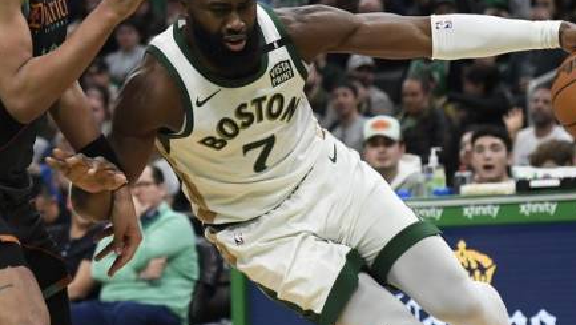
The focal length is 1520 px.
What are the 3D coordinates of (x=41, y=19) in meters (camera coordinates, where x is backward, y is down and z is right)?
(-4.83, -0.46, -0.78)

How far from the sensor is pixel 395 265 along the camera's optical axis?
502cm

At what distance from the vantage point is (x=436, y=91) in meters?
12.6

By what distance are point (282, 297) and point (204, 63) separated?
2.74 ft

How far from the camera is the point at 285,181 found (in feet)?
17.0

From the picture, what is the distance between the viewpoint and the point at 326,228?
510 cm

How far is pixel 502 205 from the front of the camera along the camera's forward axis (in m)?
8.94

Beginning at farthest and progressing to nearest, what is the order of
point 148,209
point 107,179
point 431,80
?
point 431,80, point 148,209, point 107,179

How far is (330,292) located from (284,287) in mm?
210

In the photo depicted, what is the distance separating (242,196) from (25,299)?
989mm

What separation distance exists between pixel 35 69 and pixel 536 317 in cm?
492

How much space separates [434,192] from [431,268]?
15.0 feet

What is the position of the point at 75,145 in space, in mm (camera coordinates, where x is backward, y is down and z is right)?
(-5117, -56, -718)

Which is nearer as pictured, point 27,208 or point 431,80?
point 27,208

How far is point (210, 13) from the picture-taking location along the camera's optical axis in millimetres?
5034

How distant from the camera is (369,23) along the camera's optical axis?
208 inches

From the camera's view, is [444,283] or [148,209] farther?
[148,209]

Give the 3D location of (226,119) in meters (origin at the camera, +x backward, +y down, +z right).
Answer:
(-5.10, -0.15, -0.21)

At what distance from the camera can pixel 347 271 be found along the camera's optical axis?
4979 mm

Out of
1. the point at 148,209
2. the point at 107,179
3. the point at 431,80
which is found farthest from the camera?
the point at 431,80

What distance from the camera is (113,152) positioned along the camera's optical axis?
16.6 feet

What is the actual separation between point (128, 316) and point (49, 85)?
5.46 meters

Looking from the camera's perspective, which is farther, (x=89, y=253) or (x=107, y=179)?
(x=89, y=253)
